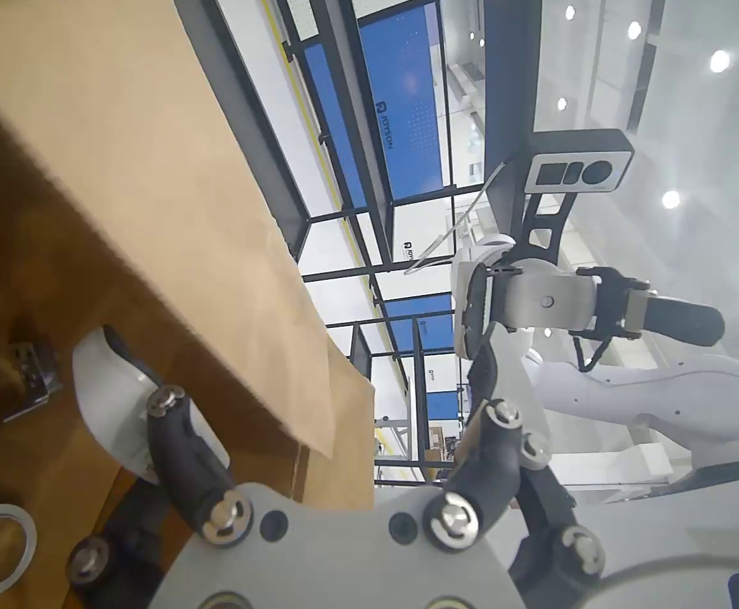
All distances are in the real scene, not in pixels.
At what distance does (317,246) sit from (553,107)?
16.675ft

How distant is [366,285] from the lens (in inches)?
141.90

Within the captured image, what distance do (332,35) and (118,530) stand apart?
0.68m

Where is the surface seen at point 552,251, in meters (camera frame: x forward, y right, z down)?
(0.282, 0.162, -0.047)

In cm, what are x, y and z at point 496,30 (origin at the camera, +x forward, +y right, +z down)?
(65.5, 27.6, -59.1)

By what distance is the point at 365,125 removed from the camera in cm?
80.9

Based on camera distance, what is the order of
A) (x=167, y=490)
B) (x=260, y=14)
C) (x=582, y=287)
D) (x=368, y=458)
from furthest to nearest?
(x=260, y=14) → (x=368, y=458) → (x=582, y=287) → (x=167, y=490)

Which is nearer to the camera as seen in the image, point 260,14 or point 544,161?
point 544,161

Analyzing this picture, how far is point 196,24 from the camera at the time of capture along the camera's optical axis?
2.233 ft

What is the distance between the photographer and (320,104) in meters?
2.47

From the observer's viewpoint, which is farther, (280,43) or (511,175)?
(280,43)

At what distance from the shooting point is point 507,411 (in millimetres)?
81

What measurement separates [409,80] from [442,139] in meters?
0.59

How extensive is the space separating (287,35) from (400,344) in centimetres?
318.6

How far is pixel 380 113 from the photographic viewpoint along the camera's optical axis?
8.174 feet

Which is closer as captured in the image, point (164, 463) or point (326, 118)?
point (164, 463)

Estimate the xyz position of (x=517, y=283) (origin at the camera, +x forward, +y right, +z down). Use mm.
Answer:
(221, 103, -15)

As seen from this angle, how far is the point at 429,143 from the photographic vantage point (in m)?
2.66

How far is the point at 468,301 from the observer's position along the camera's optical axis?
0.575 feet

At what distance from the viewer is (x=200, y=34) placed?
69.4 centimetres

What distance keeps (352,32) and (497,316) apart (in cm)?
86.4

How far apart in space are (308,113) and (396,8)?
3.103 feet

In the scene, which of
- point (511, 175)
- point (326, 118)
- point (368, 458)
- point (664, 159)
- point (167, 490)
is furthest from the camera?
point (664, 159)
